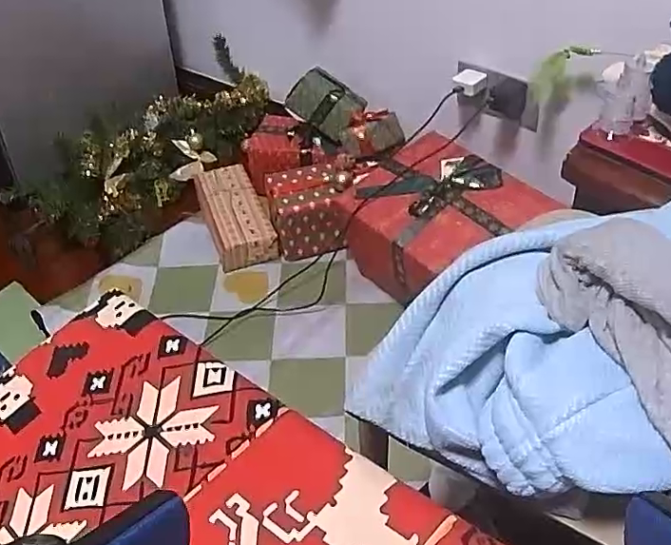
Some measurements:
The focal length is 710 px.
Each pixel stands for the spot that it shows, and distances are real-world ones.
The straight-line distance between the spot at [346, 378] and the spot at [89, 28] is 3.4 ft.
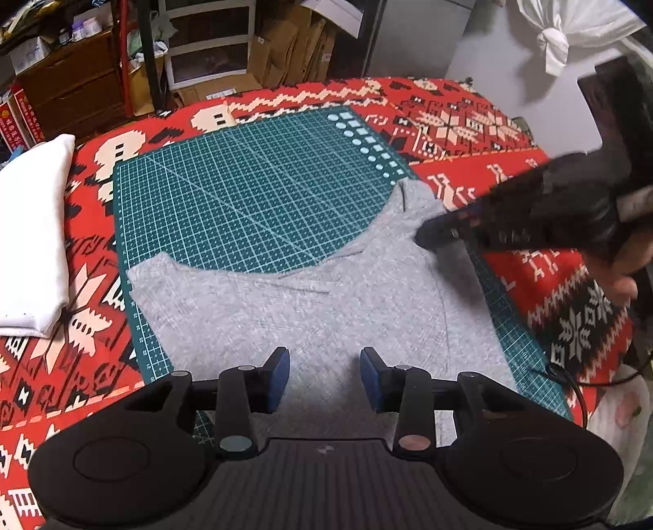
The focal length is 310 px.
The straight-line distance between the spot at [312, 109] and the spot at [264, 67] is 3.9 ft.
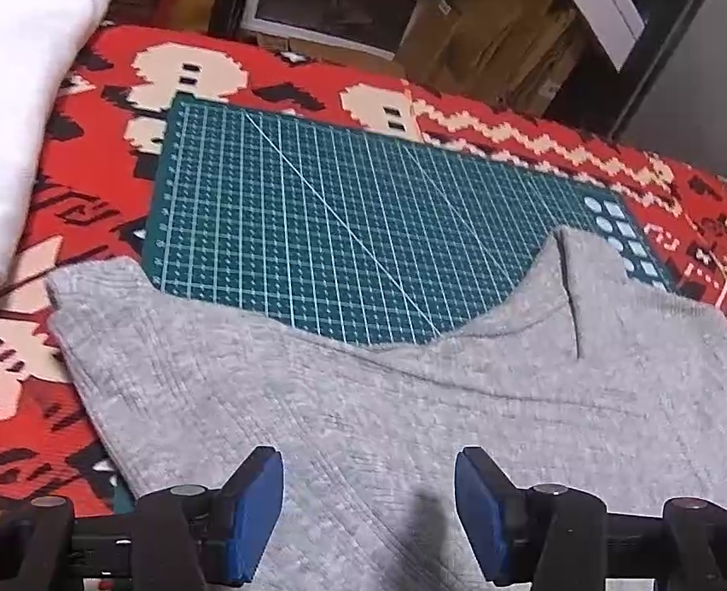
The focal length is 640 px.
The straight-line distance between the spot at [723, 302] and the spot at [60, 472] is 1.3 ft.
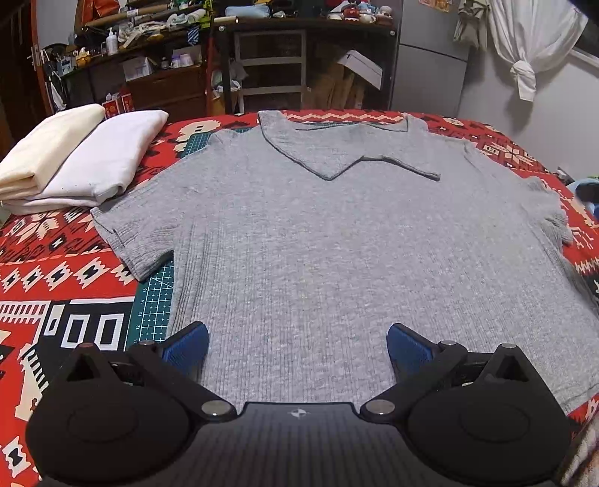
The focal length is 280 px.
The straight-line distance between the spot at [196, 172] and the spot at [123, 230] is 0.3 ft.
